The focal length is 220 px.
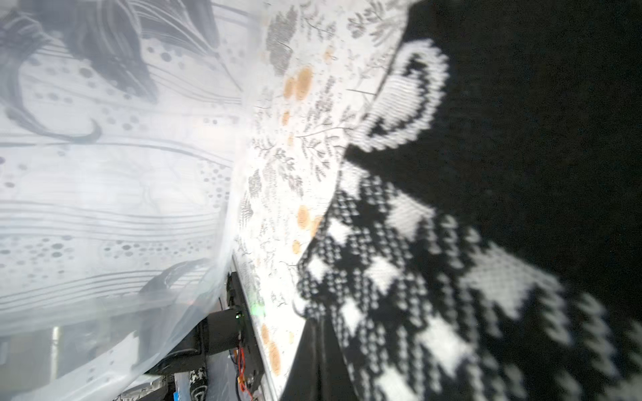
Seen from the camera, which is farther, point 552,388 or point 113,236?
point 113,236

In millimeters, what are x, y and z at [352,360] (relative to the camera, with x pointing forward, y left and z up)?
(141, -22, -93)

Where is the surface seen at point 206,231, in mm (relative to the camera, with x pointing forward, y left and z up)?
(668, 329, -84)

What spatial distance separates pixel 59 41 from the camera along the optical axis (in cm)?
36.2

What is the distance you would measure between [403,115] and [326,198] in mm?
133

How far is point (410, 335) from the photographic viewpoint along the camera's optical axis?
0.111 m

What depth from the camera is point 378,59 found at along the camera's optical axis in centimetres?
19.0

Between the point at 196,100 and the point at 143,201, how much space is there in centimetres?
26.5

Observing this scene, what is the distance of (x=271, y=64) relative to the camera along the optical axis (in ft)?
1.253

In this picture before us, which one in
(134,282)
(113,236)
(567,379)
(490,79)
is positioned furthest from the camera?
(134,282)

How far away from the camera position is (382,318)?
12.5cm

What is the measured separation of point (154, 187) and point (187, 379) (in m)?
0.538

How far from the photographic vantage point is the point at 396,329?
11.7 centimetres

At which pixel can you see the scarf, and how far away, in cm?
(416,277), 10.8 cm

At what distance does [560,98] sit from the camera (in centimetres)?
7.0

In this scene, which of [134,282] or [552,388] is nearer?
[552,388]

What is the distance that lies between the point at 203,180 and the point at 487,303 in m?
0.626

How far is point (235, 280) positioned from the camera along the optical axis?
464mm
